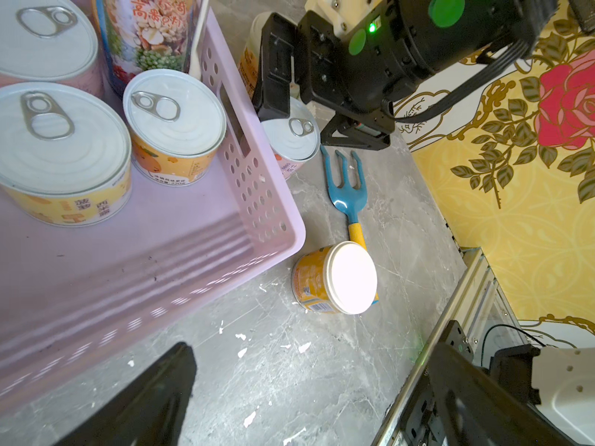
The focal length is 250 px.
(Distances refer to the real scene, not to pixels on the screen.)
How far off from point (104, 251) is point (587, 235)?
69.7cm

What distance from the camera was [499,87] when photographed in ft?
1.373

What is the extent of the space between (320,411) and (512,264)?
0.511 metres

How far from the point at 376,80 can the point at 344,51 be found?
0.033 metres

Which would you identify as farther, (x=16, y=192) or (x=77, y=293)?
(x=77, y=293)

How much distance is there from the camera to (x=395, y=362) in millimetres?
344

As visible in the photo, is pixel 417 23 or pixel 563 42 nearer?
pixel 417 23

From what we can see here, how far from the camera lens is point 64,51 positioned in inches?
6.95

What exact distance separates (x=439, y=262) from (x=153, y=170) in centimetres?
47.2

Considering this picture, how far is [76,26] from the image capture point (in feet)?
0.600

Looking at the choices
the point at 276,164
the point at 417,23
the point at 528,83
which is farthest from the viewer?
the point at 528,83

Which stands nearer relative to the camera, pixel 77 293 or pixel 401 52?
pixel 401 52

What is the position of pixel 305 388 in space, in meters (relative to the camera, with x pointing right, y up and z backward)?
(0.009, -0.166, -0.270)

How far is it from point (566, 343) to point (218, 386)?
0.701 meters

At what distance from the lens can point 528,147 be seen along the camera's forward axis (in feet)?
1.386

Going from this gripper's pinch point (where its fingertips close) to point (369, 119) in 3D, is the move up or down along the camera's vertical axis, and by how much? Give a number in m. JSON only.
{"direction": "up", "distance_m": 0.130}

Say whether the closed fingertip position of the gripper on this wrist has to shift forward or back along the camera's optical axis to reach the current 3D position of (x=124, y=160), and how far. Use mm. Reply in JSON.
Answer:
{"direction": "forward", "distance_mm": 82}

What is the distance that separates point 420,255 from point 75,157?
0.459 metres

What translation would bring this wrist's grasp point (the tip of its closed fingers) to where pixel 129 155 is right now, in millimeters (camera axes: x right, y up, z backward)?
(-123, 93, -84)

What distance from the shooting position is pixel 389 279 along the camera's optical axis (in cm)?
37.7

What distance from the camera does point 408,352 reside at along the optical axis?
0.361m

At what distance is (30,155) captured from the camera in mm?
155

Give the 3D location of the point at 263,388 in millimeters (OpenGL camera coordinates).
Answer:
(-33, -151, -250)

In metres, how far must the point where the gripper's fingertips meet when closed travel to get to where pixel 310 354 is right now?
0.207

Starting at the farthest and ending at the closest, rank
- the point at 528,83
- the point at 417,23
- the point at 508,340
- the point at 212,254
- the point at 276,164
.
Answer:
the point at 508,340 → the point at 528,83 → the point at 212,254 → the point at 276,164 → the point at 417,23

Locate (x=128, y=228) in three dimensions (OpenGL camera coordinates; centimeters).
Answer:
(-14.7, -0.4, -22.4)

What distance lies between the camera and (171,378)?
8.9 centimetres
